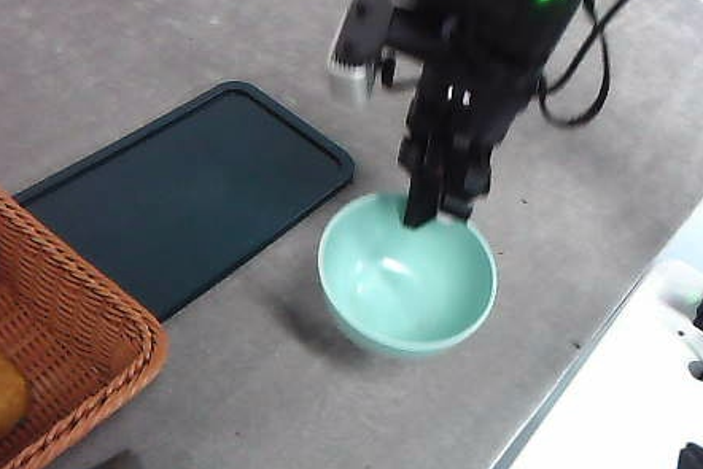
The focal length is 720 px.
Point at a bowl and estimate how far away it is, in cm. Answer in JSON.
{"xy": [409, 291], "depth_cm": 54.7}
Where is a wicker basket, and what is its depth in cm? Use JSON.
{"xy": [88, 347], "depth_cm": 49.1}
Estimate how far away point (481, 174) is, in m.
0.48
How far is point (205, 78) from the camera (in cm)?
70.3
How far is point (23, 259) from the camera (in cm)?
49.5
